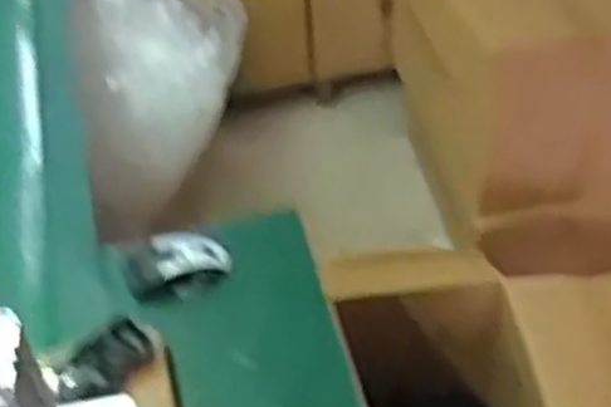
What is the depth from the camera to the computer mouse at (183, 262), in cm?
103.7
